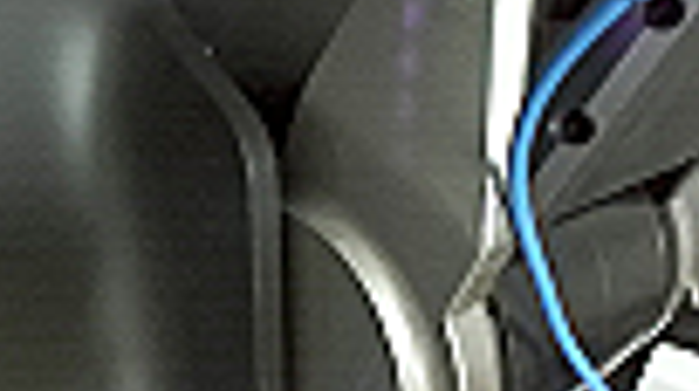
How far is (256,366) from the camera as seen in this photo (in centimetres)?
18.2

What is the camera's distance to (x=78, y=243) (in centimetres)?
17.6

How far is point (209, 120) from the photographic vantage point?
0.170 meters

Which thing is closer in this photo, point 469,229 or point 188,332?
point 469,229

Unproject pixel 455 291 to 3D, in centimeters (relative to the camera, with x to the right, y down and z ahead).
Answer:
(2.7, 2.5, 15.7)

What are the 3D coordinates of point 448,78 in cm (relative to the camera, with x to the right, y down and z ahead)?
(2.4, -2.8, 15.2)

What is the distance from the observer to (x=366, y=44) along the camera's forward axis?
16.4cm

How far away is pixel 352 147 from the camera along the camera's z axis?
171mm

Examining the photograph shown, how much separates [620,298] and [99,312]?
181 millimetres

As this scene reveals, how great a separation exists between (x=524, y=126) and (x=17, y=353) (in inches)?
5.81

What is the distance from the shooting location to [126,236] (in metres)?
0.181

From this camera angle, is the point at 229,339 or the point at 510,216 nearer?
the point at 510,216

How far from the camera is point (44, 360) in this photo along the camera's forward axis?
0.559 feet

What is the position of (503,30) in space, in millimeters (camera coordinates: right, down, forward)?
(35, -37, 144)

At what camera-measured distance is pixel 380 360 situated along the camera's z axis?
0.547ft

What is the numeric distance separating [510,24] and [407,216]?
0.172 ft

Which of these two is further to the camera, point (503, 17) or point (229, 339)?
point (229, 339)

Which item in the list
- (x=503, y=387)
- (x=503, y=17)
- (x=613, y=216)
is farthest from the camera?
(x=613, y=216)

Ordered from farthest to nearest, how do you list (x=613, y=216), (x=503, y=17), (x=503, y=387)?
1. (x=613, y=216)
2. (x=503, y=387)
3. (x=503, y=17)

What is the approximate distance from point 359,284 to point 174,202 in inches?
2.35

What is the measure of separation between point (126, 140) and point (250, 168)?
0.041m

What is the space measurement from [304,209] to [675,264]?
6.53 inches

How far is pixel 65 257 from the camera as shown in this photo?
6.83 inches
